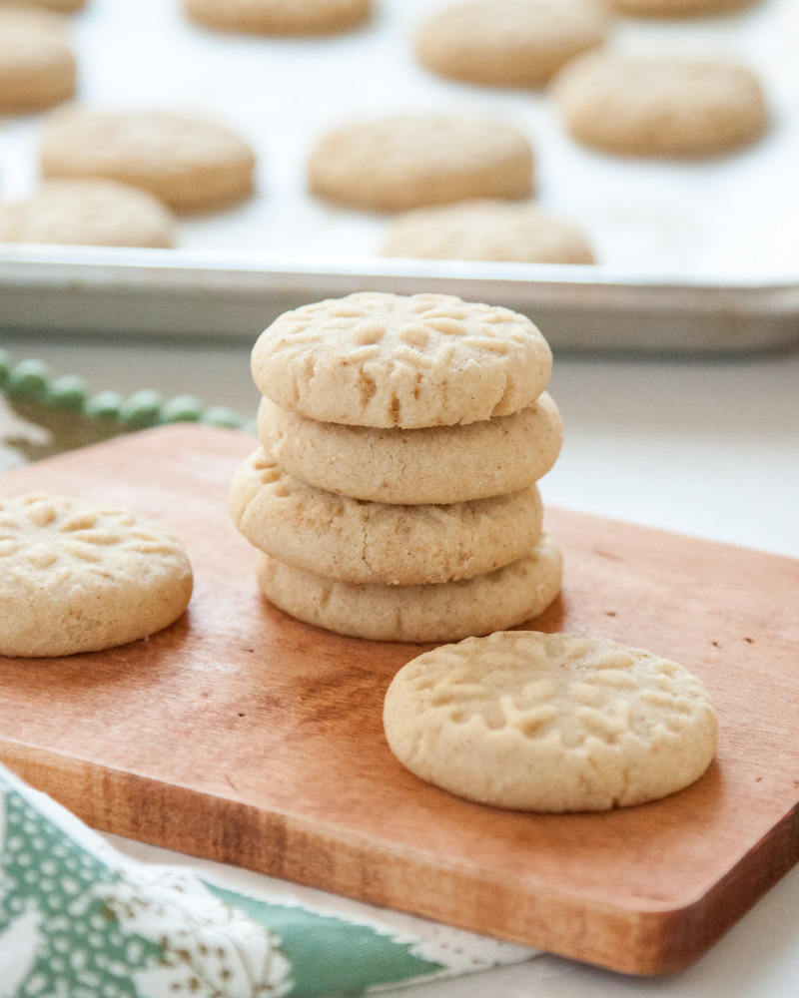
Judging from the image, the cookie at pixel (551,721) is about 6 cm long.
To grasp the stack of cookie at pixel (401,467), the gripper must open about 7 cm.
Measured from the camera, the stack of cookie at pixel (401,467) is 40 cm away.
